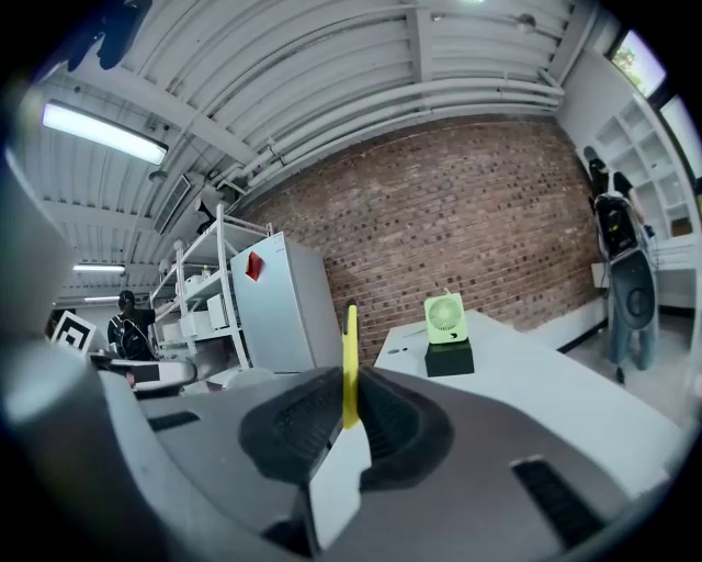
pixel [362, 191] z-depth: 141.4 cm
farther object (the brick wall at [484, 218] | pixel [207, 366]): pixel [207, 366]
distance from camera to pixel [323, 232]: 152.7 cm
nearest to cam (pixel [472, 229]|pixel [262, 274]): pixel [262, 274]
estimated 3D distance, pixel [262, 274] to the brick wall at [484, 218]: 173.2 cm
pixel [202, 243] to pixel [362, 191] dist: 154.6 cm
